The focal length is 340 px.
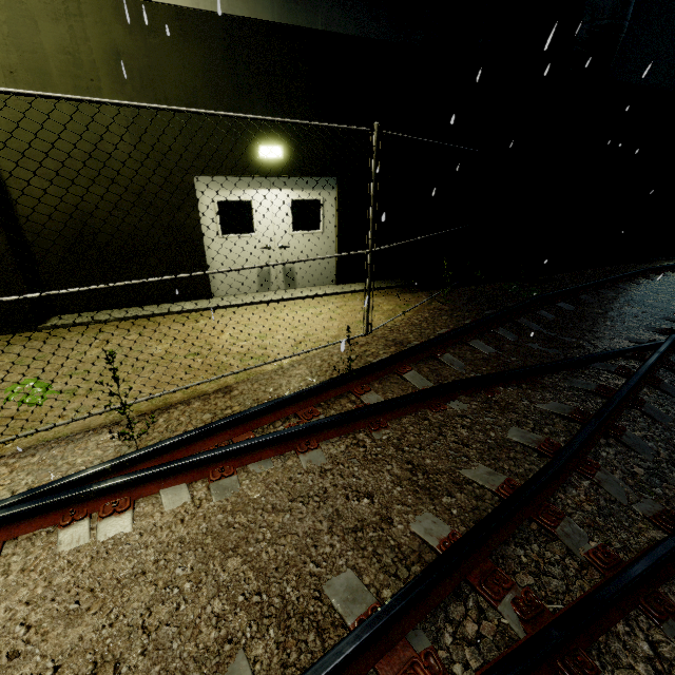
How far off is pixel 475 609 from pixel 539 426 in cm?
205

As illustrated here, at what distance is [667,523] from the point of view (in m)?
2.48

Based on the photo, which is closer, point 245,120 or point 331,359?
point 331,359

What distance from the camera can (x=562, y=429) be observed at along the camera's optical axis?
3.43m

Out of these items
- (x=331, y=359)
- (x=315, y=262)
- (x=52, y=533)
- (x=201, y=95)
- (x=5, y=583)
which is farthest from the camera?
(x=315, y=262)

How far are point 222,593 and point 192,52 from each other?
303 inches

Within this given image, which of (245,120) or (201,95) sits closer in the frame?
(201,95)

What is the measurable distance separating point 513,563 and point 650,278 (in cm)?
1008

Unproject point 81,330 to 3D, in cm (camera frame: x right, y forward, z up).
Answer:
(-467, 616, 13)

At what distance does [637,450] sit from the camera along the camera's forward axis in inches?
124

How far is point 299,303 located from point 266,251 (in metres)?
1.41

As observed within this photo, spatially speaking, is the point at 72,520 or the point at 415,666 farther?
the point at 72,520

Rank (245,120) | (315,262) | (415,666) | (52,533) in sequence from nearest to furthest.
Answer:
1. (415,666)
2. (52,533)
3. (245,120)
4. (315,262)

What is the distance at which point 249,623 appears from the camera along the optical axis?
6.43 feet

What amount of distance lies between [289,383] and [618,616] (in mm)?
3413

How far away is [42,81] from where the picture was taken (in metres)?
5.28

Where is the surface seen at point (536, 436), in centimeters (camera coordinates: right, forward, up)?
(194, 330, -96)

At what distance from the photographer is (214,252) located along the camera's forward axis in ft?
23.9

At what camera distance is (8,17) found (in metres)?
4.91

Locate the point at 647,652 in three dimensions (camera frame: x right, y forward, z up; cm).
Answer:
(169, 184, -171)

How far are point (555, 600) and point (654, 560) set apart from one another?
2.21 ft

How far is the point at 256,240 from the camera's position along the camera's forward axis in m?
7.52

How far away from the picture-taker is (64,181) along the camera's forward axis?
5.84 meters
